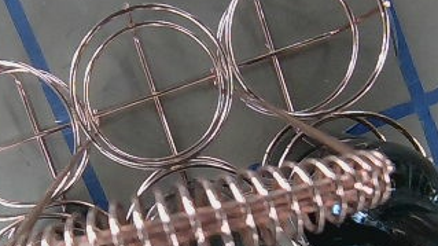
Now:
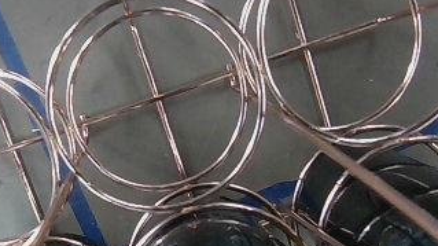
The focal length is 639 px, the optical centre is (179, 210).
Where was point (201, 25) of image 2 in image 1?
[189, 37]
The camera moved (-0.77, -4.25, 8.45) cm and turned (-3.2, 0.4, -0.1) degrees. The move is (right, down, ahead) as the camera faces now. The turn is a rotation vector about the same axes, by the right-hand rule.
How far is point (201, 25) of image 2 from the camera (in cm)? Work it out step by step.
Same point in image 1: (189, 37)
Lens distortion: small
With the camera's turn undone = (189, 37) rotated by (3.2, -0.4, 0.1) degrees = (185, -2)
Parallax in y = -2 - 25 = -27 px
Pixels from centre = -2 - 210 = -212 px
Depth = (focal length * move down - pixels from centre * move ahead) / parallax = (639 * (-4.25) - (-212) * 8.45) / (-27) = (-2715.75 - (-1791.4)) / (-27) = -924.35 / (-27) = 34.2 cm
